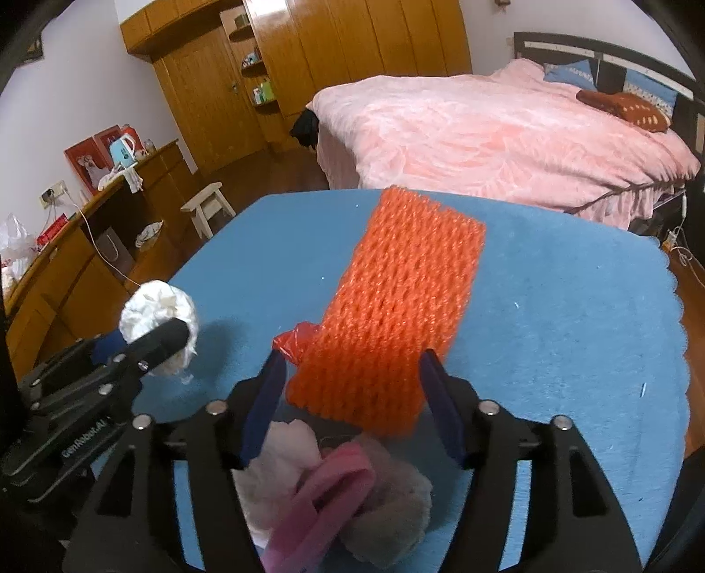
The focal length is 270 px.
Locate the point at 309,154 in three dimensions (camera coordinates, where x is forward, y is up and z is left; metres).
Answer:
(2.293, 1.265, 0.415)

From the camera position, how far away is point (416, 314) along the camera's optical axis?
131mm

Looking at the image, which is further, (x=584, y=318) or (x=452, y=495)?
(x=584, y=318)

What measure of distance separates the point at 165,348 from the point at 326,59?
2994mm

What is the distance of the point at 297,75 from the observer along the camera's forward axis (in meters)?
2.04

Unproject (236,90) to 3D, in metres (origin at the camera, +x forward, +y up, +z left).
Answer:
(2.334, 2.363, 1.387)

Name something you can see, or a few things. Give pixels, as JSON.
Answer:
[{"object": "orange foam net sleeve", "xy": [396, 308]}]

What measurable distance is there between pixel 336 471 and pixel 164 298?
13.0cm

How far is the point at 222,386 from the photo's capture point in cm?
18.6

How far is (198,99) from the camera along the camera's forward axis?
89.13 inches

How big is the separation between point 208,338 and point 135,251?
1438 mm

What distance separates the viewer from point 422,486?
90 mm

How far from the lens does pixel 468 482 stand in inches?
4.24

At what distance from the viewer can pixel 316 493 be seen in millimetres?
79

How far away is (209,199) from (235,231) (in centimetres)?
147.0

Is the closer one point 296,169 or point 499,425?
point 499,425

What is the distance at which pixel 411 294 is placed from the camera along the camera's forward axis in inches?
5.28
